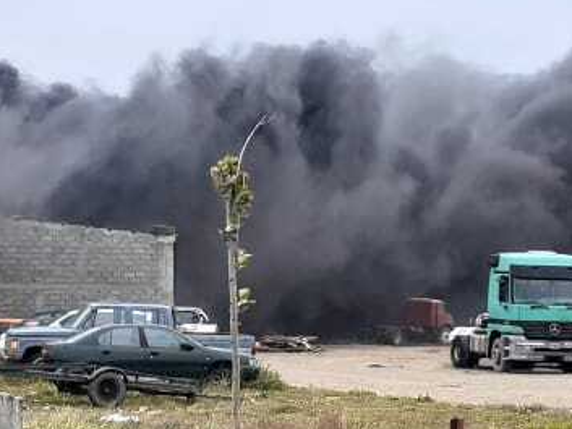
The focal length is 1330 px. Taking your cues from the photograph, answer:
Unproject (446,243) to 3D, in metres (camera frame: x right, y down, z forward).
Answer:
(6.85, 1.25, 56.99)

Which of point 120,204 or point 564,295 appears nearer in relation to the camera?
point 564,295

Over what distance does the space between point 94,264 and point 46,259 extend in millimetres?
1488

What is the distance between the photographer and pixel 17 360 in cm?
2515

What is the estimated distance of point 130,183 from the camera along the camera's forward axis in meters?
53.3

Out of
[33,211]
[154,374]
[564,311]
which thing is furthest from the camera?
[33,211]

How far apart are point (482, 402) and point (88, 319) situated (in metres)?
9.33

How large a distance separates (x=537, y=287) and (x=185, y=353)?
11.6 meters

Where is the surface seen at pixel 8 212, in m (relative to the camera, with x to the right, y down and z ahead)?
(-10.53, -0.06, 50.17)

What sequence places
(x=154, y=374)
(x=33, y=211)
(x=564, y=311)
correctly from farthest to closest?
1. (x=33, y=211)
2. (x=564, y=311)
3. (x=154, y=374)

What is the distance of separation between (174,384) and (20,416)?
1782cm

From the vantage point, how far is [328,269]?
5519 centimetres

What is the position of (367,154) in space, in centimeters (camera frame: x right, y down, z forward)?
(341, -253, 5622)

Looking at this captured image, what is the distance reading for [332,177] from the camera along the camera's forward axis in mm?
55644

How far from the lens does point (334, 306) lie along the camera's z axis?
185 ft

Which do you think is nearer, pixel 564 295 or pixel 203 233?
pixel 564 295

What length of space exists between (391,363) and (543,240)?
19092 millimetres

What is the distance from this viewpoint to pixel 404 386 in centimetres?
2733

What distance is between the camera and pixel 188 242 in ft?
173

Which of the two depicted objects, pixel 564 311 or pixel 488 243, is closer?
pixel 564 311

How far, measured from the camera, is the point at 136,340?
74.7ft

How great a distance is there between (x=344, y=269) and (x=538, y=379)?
2643cm

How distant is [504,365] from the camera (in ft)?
107
